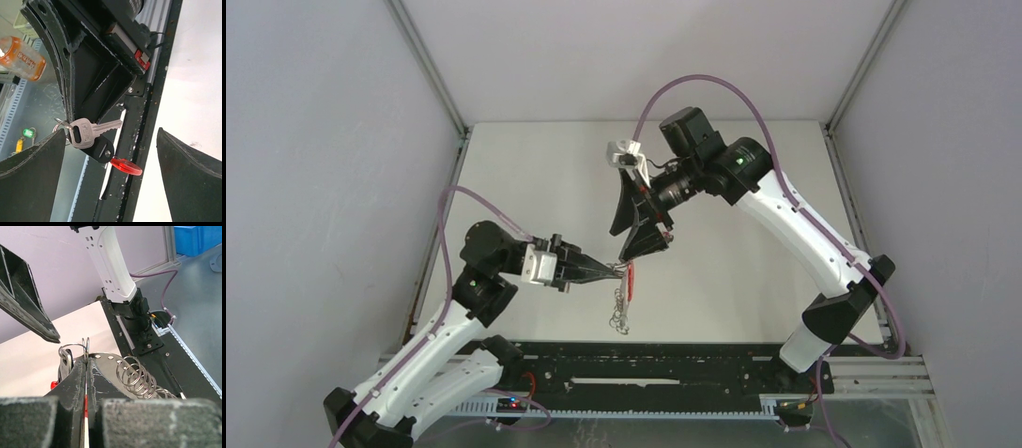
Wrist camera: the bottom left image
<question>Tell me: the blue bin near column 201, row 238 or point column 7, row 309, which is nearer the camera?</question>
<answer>point column 7, row 309</answer>
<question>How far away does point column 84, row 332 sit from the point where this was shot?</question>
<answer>27 inches</answer>
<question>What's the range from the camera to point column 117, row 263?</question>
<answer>16 inches</answer>
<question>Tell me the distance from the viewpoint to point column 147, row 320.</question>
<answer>23 inches</answer>
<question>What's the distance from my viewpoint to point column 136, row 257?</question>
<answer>31 inches</answer>
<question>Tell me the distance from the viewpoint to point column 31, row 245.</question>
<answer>26 inches</answer>
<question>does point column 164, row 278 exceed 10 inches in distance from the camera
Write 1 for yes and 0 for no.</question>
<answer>1</answer>
